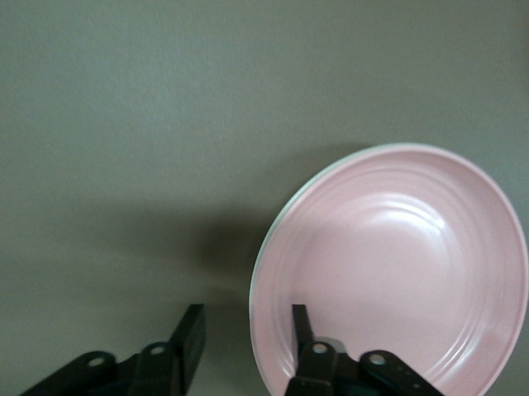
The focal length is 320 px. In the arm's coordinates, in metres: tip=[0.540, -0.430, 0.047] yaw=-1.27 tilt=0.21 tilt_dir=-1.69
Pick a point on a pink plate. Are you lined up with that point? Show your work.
Pink plate: pixel (397, 271)
Going straight down, the gripper lands at: (237, 282)
Error right in the picture ≈ 0.113 m
Error up in the picture ≈ 0.000 m
Picture right, in the arm's axes = (cos(yaw), sin(yaw)) = (cos(-1.27), sin(-1.27)) = (0.296, -0.955)
Picture up, in the arm's axes = (-sin(yaw), cos(yaw)) = (0.955, 0.296)
Move = error right * picture right + error up * picture up = 0.113 * (0.296, -0.955) + 0.000 * (0.955, 0.296) = (0.033, -0.108) m
Goal = tip + move = (0.540, -0.430) + (0.033, -0.108) = (0.573, -0.538) m
Length of the move = sqrt(0.033^2 + (-0.108)^2) = 0.113 m
Lined up (within 0.02 m)? 0.113 >= 0.02, so no
